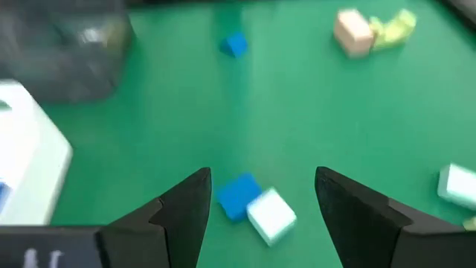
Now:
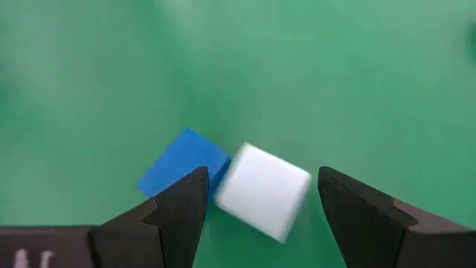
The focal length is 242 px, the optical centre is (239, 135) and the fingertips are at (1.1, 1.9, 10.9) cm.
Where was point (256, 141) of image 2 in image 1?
[281, 187]
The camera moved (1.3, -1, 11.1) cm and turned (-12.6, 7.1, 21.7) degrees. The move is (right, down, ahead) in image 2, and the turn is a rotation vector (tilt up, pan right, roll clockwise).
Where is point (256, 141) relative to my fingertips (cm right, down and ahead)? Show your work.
In image 1: (281, 187)
Lens distortion: small, but there's too little parallax to triangulate reliably
Depth ≈ 13.8 cm
Right of the camera = (x − centre x) × depth / focal length = (256 − 239) × 13.8 / 242 = 1.0 cm
Down from the camera = (y − centre y) × depth / focal length = (141 − 135) × 13.8 / 242 = 0.3 cm
From the fingertips = (right, down, depth) − fingertips = (1.0, 0.3, 13.8) − (1.1, 1.9, 10.9) = (-0.1, -1.6, 2.9) cm
Is that point where the fingertips would close? no
